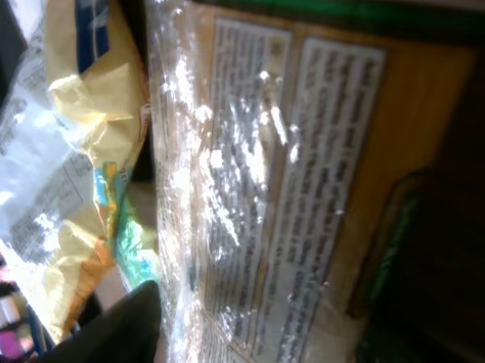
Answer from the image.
[INFO] distance from fingertips to the packet located at (72, 127): 10.1 cm
